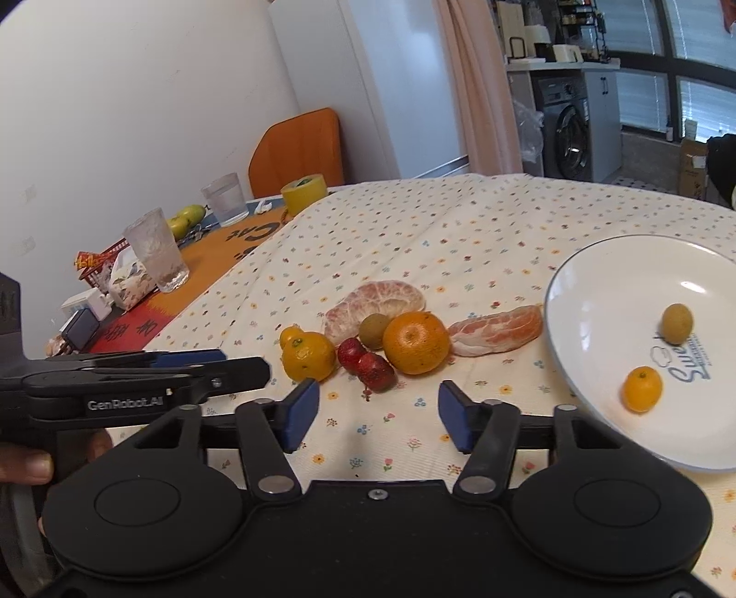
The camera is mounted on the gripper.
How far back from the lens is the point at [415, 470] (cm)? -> Roughly 17.3cm.
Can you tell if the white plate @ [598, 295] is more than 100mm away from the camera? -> Yes.
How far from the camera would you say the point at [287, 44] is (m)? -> Roughly 1.012m.
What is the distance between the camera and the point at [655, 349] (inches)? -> Roughly 6.9in.
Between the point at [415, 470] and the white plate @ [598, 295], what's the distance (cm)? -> Roughly 17.7cm.
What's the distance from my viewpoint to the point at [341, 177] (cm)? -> Roughly 106.4cm.
